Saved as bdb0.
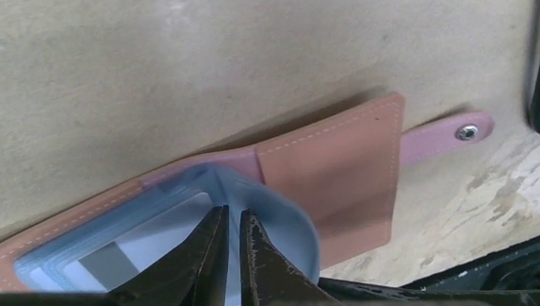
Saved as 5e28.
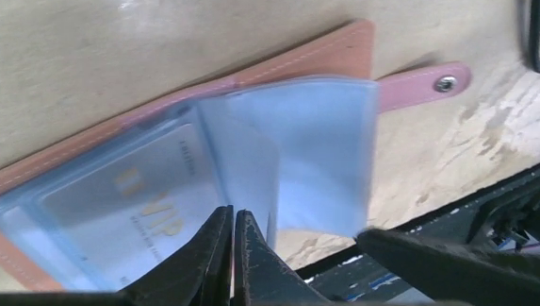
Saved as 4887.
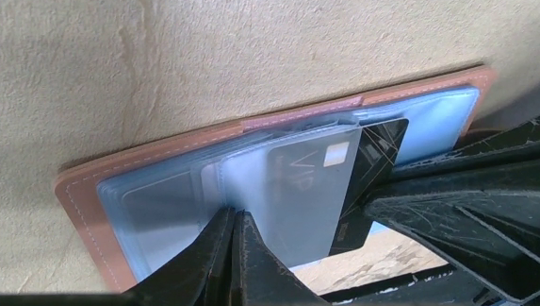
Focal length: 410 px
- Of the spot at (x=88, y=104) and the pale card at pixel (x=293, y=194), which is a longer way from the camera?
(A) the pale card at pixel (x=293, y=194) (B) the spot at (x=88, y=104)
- A
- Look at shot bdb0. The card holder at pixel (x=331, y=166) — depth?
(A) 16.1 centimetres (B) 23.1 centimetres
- A
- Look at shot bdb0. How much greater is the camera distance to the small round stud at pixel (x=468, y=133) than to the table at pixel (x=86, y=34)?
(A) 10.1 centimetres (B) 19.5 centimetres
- A
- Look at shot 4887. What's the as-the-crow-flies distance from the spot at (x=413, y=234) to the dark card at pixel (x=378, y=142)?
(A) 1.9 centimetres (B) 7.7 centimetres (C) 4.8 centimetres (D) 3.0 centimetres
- C
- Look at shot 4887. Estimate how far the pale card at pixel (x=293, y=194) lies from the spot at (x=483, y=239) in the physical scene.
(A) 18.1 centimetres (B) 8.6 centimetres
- B
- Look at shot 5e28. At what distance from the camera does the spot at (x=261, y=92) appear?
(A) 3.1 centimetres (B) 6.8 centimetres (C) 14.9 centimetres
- C
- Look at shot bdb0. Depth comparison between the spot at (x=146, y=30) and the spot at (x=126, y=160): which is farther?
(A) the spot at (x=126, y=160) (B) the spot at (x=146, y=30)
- A
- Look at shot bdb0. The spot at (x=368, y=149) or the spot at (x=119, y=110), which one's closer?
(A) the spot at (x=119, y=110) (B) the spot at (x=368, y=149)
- A
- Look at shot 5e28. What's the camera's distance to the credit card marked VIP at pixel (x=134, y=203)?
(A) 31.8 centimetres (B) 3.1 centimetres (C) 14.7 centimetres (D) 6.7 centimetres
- C
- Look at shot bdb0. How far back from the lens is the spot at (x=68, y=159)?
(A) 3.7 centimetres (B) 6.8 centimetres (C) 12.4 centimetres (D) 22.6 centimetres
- C
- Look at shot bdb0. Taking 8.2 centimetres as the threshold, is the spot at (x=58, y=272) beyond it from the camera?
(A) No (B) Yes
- B
